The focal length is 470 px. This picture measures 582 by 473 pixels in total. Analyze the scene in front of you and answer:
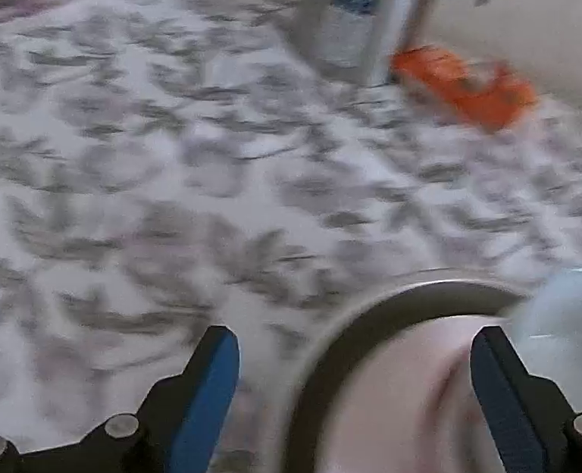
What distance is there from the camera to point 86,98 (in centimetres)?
37.4

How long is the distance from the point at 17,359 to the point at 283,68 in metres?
0.343

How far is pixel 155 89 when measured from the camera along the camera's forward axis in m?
0.390

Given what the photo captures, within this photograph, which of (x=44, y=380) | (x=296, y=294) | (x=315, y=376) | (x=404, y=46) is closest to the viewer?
(x=315, y=376)

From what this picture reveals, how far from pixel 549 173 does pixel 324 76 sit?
0.248 metres

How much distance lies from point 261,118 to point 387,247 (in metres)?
0.152

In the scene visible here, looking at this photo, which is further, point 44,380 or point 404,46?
point 404,46

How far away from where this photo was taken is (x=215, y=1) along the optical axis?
481 millimetres

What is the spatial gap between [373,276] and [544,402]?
9.71 inches

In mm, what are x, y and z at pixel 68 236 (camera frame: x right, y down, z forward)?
(-158, 2, 303)

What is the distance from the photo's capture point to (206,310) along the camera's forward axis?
295 mm

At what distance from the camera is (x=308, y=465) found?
200mm

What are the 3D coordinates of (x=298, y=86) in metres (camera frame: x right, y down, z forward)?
(0.006, -0.140, 0.421)

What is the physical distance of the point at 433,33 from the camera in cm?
53.0

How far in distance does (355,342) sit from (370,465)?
6.5 centimetres

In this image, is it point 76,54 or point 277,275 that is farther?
point 76,54

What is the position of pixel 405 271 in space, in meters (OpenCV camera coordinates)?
(0.083, 0.026, 0.333)

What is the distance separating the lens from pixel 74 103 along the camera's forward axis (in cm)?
36.8

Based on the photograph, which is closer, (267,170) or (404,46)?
(267,170)

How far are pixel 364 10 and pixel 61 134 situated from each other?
27.8cm

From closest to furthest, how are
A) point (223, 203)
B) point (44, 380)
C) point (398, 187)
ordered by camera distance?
1. point (44, 380)
2. point (223, 203)
3. point (398, 187)

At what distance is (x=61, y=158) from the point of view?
335mm

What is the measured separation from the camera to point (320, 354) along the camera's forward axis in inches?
9.04
